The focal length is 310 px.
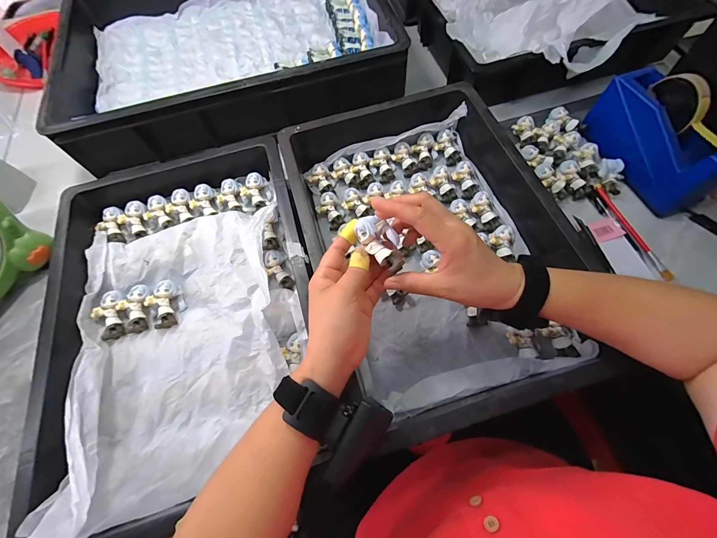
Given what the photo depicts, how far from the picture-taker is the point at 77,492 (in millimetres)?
278

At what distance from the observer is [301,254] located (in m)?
0.368

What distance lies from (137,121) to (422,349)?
0.525 m

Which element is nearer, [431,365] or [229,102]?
[431,365]

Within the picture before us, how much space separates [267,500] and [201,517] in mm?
46

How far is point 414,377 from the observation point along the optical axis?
378 mm

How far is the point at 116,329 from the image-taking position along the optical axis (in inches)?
15.39

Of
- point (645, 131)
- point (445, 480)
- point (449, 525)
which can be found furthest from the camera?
point (645, 131)

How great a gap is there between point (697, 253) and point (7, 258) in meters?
0.953

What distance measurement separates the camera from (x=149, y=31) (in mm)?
621

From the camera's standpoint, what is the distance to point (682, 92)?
15.16 inches

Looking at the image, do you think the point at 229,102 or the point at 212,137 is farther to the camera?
the point at 212,137

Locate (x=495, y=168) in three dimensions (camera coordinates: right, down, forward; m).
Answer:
(0.212, -0.155, 0.475)

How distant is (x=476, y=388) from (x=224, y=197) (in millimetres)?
429

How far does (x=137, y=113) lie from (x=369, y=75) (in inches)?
14.64

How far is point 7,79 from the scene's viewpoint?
65.6 cm

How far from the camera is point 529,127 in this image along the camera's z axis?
0.507 m

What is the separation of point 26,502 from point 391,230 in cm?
42.4

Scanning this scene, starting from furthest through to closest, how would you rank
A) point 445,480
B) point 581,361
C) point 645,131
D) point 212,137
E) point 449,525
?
point 212,137
point 645,131
point 445,480
point 581,361
point 449,525

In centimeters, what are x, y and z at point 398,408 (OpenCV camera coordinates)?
(4.6, 15.8, 34.8)

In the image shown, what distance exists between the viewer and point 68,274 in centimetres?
38.7

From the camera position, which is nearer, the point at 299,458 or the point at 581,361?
the point at 299,458

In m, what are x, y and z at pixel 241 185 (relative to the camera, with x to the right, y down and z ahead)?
(-0.182, -0.130, 0.479)
